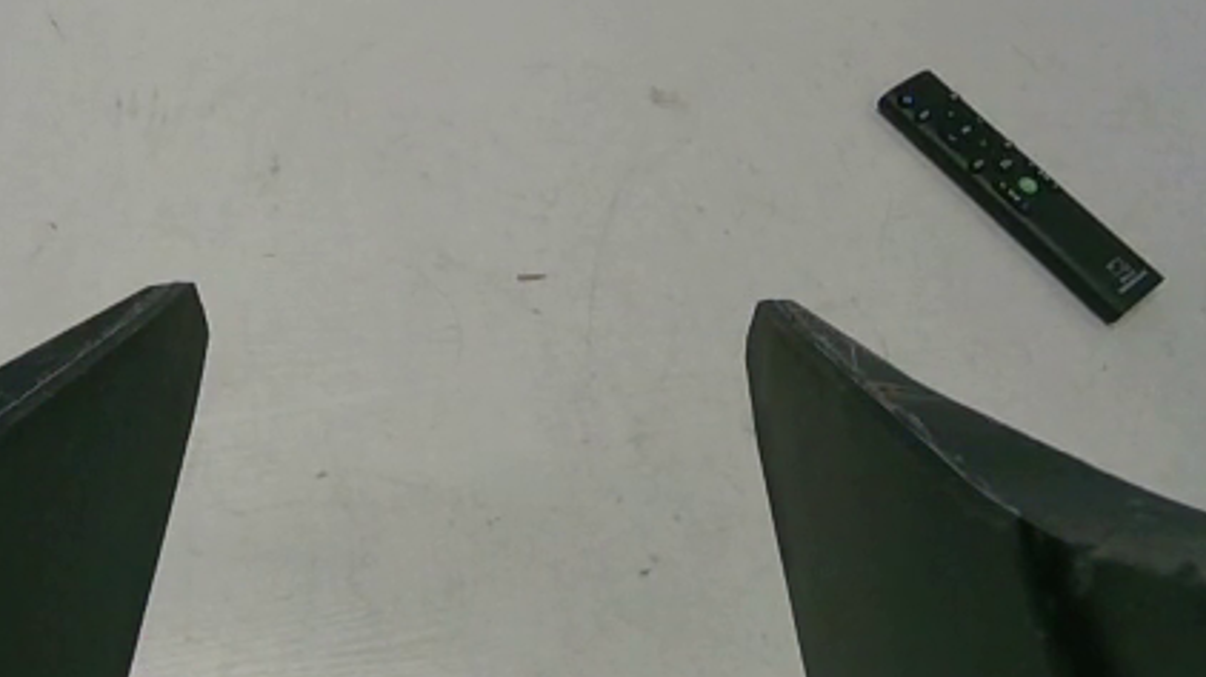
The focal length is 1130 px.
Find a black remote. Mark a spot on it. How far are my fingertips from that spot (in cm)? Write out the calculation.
Where the fingertips would meet: at (470, 319), depth ≈ 14.9 cm
Black remote: at (924, 107), depth ≈ 56.0 cm
Forward = object depth − fingertip depth = 56.0 − 14.9 = 41.1 cm
Right of the fingertips ≈ 21.3 cm
Down from the fingertips ≈ -5.9 cm
Total distance = √(forward² + right² + down²) = √(41.1² + 21.3² + (-5.9)²) = 46.7 cm
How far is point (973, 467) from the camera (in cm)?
8.9
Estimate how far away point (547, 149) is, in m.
0.527
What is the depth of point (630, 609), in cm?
40.6
